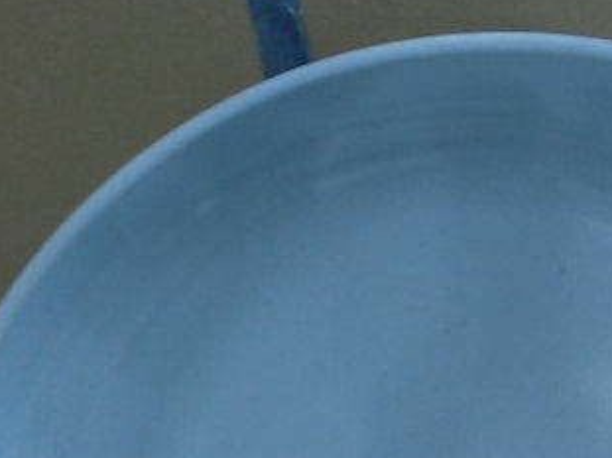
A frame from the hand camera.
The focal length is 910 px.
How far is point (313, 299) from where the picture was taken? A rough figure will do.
173 mm.
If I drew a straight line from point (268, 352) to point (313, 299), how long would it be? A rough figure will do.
13 mm.
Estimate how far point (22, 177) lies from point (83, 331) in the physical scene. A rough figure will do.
36 mm.
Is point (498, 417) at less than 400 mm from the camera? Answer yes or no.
Yes.
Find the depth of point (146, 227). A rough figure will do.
157 mm.
